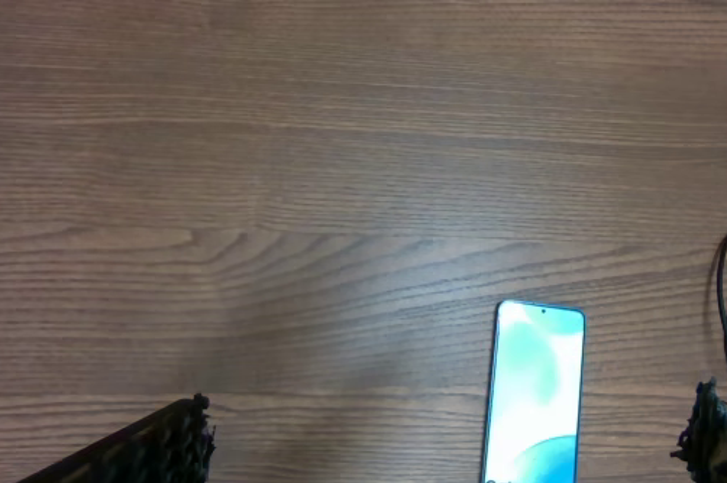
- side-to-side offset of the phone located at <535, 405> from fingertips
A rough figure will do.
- 8 centimeters right
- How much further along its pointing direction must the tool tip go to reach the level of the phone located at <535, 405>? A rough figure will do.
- 22 centimeters
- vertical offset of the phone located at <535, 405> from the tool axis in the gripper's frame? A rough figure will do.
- 20 centimeters down
